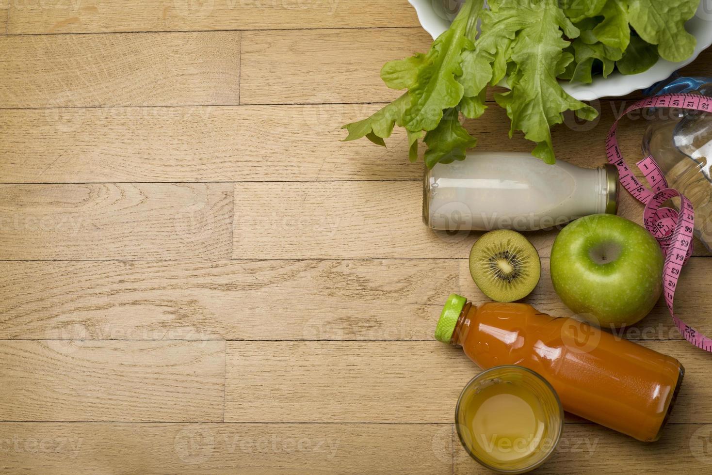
[request] How far does the camera sit from the glass bottle of milk seen at <514, 193> in centimeters?
[reply] 67.6 centimetres
[request] Need the orange carrot juice bottle seen at <570, 362>'s length. (Unit: centimeters)
[reply] 17.5 centimetres
[request] Is the breadth of the green apple seen at <606, 269> smaller than 5 centimetres? (yes/no)
[reply] No
[request] For a 2.7 centimetres opening, is the kiwi half seen at <505, 265> narrow enough? (yes/no)
[reply] No
[request] I'd like to know the width of the glass bottle of milk seen at <514, 193>. (Unit: centimeters)
[reply] 5.5 centimetres
[request] real length of the glass bottle of milk seen at <514, 193> in centimeters?
[reply] 14.2 centimetres
[request] How about the orange carrot juice bottle seen at <570, 362>, does it exceed 2.8 centimetres across? (yes/no)
[reply] Yes
